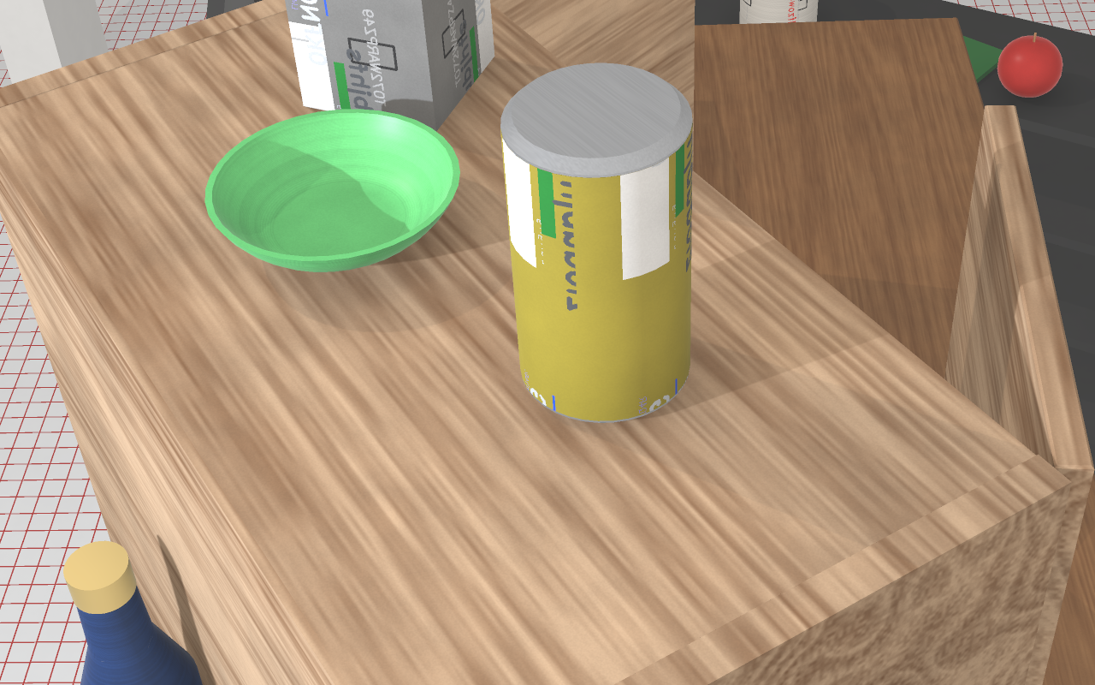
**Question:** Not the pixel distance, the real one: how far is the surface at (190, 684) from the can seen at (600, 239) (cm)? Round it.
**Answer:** 38 centimetres.

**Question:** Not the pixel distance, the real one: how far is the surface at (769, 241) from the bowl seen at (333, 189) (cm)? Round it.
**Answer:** 19 centimetres.

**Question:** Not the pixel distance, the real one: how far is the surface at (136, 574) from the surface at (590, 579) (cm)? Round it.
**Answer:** 47 centimetres.

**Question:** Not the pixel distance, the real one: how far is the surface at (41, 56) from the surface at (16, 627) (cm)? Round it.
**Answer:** 116 centimetres.

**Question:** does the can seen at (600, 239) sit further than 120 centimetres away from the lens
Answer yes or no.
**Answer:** No.

